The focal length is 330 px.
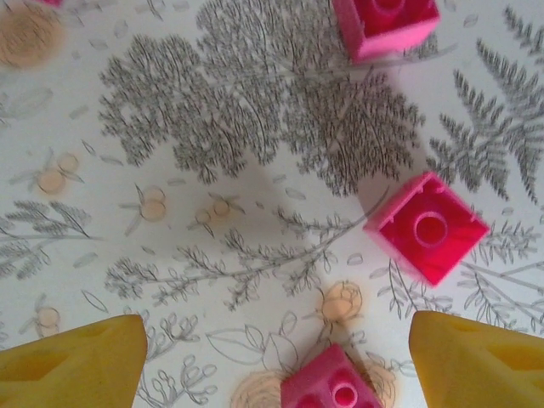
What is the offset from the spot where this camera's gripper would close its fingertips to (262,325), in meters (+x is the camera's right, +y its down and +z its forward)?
(-0.007, 0.018, 0.052)

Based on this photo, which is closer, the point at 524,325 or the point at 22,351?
the point at 22,351

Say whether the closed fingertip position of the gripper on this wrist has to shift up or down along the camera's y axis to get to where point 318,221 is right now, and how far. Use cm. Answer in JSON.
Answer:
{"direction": "up", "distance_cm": 2.8}

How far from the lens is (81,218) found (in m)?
0.15

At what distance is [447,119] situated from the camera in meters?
0.15

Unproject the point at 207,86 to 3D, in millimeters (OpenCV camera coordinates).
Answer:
(-30, -53, 149)

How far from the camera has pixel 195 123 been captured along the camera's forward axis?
14.8 centimetres

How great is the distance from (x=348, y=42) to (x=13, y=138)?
156 millimetres

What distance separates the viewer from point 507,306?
0.477ft

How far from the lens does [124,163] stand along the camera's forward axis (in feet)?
0.48

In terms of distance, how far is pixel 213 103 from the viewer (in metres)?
0.15

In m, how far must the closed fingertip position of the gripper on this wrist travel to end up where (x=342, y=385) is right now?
0.05

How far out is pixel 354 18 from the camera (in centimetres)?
12.7

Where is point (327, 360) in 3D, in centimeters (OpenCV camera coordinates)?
(2.2, 6.4, 13.5)

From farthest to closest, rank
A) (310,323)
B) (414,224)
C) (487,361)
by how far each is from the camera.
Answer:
(310,323)
(414,224)
(487,361)

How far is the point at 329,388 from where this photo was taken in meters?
0.12

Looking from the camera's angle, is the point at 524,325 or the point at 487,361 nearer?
the point at 487,361

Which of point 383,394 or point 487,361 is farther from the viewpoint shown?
point 383,394

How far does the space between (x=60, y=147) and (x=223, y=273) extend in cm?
9.3

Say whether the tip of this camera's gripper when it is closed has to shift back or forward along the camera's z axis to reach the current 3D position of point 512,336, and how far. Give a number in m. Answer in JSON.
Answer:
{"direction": "back", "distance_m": 0.020}

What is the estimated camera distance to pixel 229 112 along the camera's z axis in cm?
14.8

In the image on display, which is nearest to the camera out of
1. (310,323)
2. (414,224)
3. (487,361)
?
(487,361)

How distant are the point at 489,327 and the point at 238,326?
98 mm

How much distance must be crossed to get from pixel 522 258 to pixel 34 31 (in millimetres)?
243

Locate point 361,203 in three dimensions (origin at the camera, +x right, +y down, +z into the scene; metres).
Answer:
(0.039, 0.000, 0.147)

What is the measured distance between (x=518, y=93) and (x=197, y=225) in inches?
6.17
